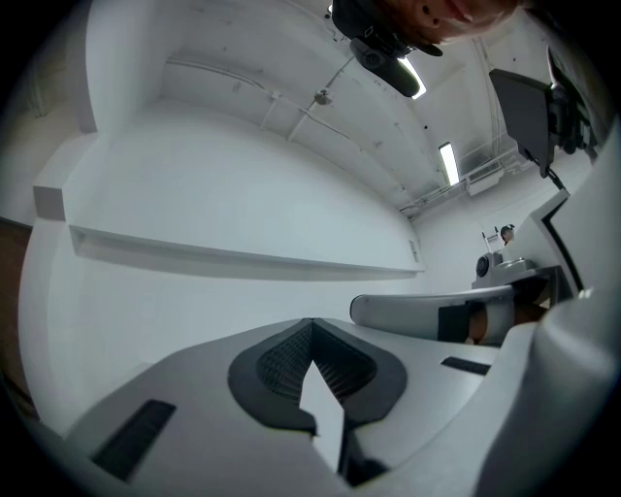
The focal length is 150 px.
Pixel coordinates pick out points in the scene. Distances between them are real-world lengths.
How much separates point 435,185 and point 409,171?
1.020 metres

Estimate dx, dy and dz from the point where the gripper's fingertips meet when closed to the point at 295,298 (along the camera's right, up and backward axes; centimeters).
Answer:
(-13.7, -36.9, -106.4)

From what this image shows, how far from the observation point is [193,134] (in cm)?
87.5

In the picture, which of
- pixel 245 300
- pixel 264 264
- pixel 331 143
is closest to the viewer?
pixel 245 300

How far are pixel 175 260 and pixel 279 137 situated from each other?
1.713m

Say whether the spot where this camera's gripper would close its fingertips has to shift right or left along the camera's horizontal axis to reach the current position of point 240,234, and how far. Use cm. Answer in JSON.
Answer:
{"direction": "left", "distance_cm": 48.0}

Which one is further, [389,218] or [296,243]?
[389,218]

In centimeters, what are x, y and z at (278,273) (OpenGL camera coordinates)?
(-26.0, -20.9, -116.5)

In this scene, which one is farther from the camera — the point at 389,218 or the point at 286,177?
the point at 389,218

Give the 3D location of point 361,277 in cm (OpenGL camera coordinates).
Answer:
(63.5, -37.2, -177.2)

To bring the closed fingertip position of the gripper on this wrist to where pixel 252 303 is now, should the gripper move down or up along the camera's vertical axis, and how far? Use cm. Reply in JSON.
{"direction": "down", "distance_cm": 34.3}

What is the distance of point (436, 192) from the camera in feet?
8.842

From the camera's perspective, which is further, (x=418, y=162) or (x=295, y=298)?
(x=418, y=162)

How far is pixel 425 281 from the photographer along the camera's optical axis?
122.57 inches

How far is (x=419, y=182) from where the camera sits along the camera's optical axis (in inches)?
103.08

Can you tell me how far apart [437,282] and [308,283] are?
3582 mm

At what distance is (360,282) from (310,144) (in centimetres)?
192.2

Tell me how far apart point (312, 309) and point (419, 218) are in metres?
4.047

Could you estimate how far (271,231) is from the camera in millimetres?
1066

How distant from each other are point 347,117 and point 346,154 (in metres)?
0.520

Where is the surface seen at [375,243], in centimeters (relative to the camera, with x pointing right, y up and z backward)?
(90.9, 6.3, -194.9)

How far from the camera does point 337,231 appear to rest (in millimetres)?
1519

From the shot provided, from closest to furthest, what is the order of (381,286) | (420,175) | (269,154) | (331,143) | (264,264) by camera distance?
(264,264) → (269,154) → (331,143) → (381,286) → (420,175)

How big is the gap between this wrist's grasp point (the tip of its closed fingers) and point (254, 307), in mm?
1016

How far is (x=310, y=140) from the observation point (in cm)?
166.9

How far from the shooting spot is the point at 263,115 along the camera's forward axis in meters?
1.302

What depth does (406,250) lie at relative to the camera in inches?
103.84
